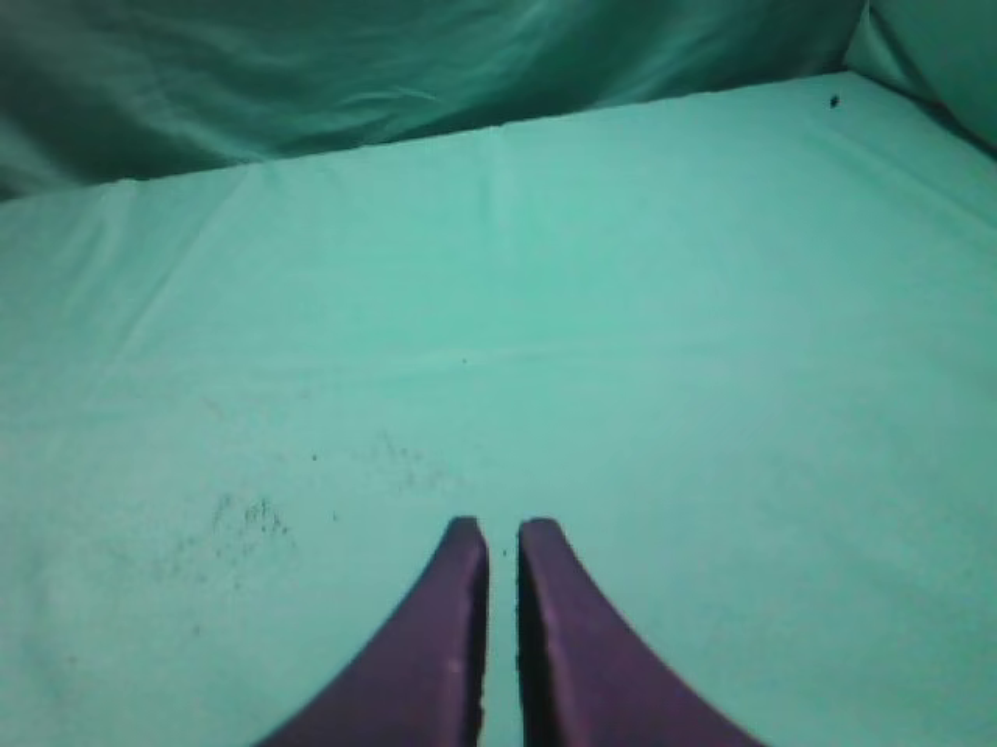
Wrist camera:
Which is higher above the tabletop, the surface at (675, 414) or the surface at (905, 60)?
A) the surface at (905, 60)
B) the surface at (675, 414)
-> A) the surface at (905, 60)
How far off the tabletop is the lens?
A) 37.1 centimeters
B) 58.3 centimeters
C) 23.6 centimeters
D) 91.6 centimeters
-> C) 23.6 centimeters
